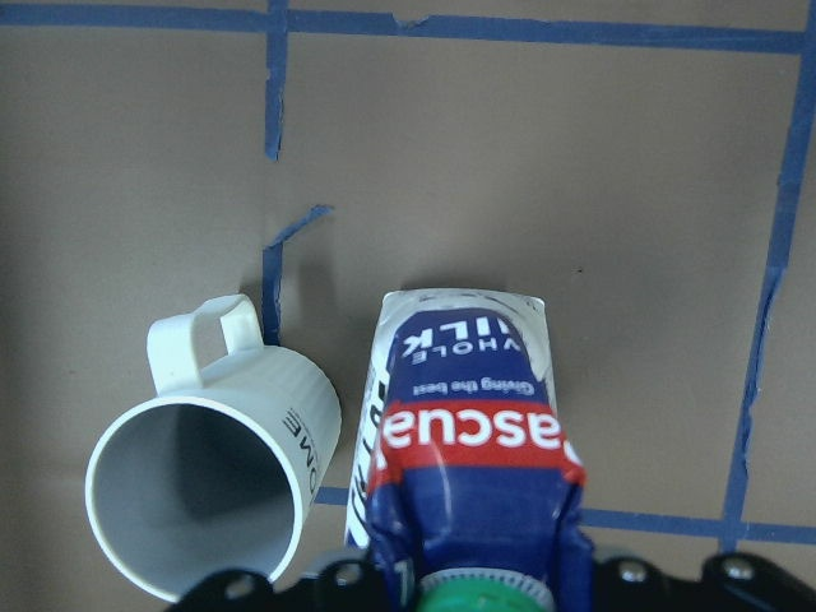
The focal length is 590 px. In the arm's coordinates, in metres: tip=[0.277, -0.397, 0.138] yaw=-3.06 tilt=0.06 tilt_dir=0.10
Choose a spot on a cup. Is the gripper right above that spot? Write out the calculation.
Cup: at (209, 492)
Spot straight below the gripper: (454, 519)
Offset right in the picture ≈ -0.117 m
Offset up in the picture ≈ -0.043 m (measured parallel to the ground, though from here the point appears above the landing spot)
Picture right, in the arm's axes = (cos(yaw), sin(yaw)) = (cos(-3.06), sin(-3.06)) = (-0.997, -0.082)
Picture up, in the arm's axes = (-sin(yaw), cos(yaw)) = (0.082, -0.997)
Move = offset right × picture right + offset up × picture up = -0.117 × (-0.997, -0.082) + (-0.043) × (0.082, -0.997) = (0.113, 0.052) m
New position = tip + move = (0.277, -0.397) + (0.113, 0.052) = (0.390, -0.345) m
Distance to move = √(0.113² + 0.052²) = 0.124 m
Lined up (within 0.02 m)? 0.124 ≥ 0.02, so no
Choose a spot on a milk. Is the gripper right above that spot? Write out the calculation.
Milk: at (467, 432)
Spot straight below the gripper: (454, 519)
Offset right in the picture ≈ 0.003 m
Offset up in the picture ≈ 0.028 m
Picture right, in the arm's axes = (cos(yaw), sin(yaw)) = (cos(-3.06), sin(-3.06)) = (-0.997, -0.082)
Picture up, in the arm's axes = (-sin(yaw), cos(yaw)) = (0.082, -0.997)
Move = offset right × picture right + offset up × picture up = 0.003 × (-0.997, -0.082) + 0.028 × (0.082, -0.997) = (-0.001, -0.028) m
New position = tip + move = (0.277, -0.397) + (-0.001, -0.028) = (0.276, -0.425) m
Distance to move = √((-0.001)² + (-0.028)²) = 0.028 m
Lined up (within 0.02 m)? 0.028 ≥ 0.02, so no
